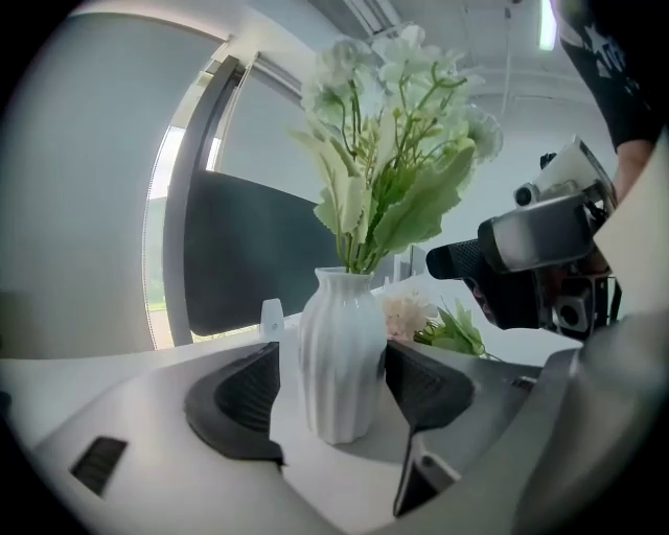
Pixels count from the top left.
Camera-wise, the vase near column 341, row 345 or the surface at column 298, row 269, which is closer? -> vase near column 341, row 345
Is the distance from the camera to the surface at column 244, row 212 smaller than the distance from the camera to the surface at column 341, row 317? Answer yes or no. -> No
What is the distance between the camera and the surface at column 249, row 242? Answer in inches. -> 8.8
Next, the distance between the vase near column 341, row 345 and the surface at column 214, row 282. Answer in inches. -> 8.1
